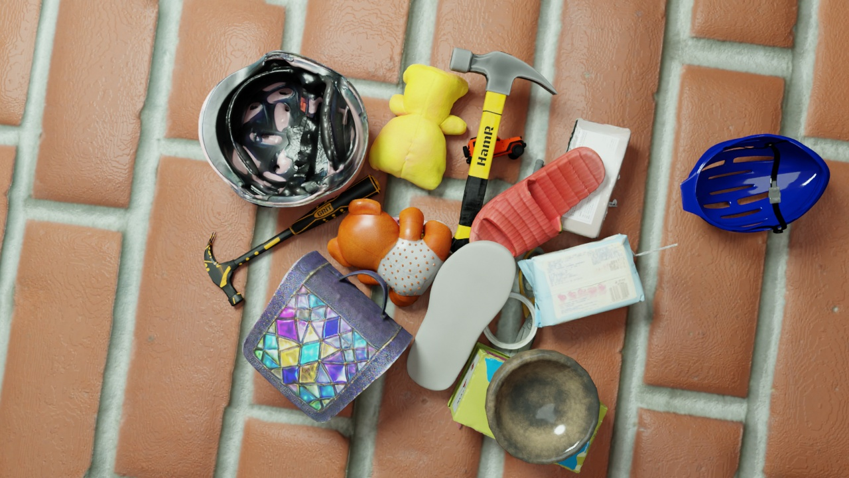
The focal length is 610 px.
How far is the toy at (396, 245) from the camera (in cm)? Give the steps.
Edges: (344, 218), (436, 274)
Actual span ≈ 17.2 cm
Span in pixels = √((436 - 344)² + (274 - 218)²) = 108 px
Distance from the camera = focal length · actual span / span in pixels = 610 · 17.2 / 108 = 97.1 cm
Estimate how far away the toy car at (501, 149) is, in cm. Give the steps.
Edges: (463, 151), (526, 145)
Actual span ≈ 10.4 cm
Span in pixels = √((526 - 463)² + (151 - 145)²) = 63 px
Distance from the camera = focal length · actual span / span in pixels = 610 · 10.4 / 63 = 100.7 cm
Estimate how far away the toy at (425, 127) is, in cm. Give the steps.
Edges: (444, 70), (400, 178)
Actual span ≈ 18.7 cm
Span in pixels = √((444 - 400)² + (178 - 70)²) = 117 px
Distance from the camera = focal length · actual span / span in pixels = 610 · 18.7 / 117 = 97.5 cm
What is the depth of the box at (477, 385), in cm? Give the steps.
Edges: (459, 379), (593, 441)
Actual span ≈ 23.4 cm
Span in pixels = √((593 - 459)² + (441 - 379)²) = 148 px
Distance from the camera = focal length · actual span / span in pixels = 610 · 23.4 / 148 = 96.4 cm
